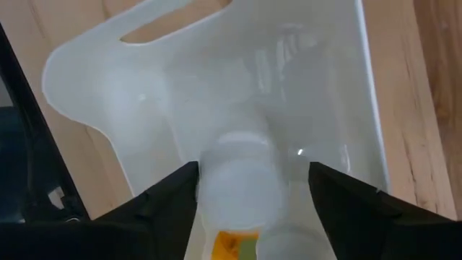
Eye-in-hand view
| fingertip distance (the basket at <130, 86>) | 0.14 metres |
| TCP delta to the white-capped bottle at <242, 183> | left by 0.01 metres, down by 0.00 metres, back by 0.01 metres |
